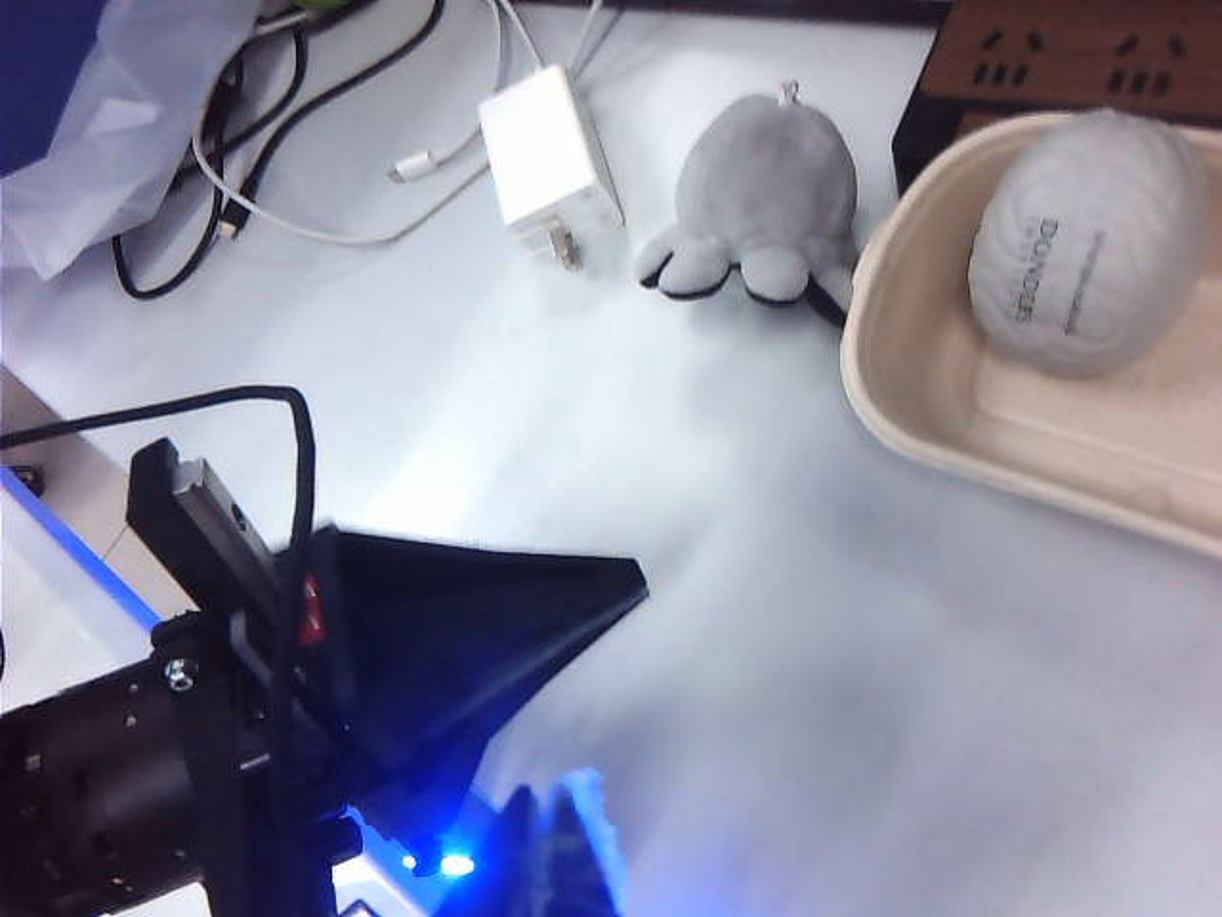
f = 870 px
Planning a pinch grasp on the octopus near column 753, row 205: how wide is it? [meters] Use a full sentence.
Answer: Width-wise, the octopus near column 753, row 205 comes in at 0.058 m.
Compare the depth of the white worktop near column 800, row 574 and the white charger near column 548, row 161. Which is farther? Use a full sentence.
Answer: Comparing the white worktop near column 800, row 574 with the white charger near column 548, row 161, the object at greater depth is the white charger.
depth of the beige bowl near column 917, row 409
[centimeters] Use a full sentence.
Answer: Relative to the camera, the beige bowl near column 917, row 409 sits at a depth of 28.4 cm.
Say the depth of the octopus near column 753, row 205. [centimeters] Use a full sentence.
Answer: Along the camera's viewing axis, the octopus near column 753, row 205 is 27.3 cm out.
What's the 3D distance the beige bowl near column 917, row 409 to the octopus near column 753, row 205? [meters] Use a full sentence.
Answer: The 3D distance between the beige bowl near column 917, row 409 and the octopus near column 753, row 205 comes to 0.085 m.
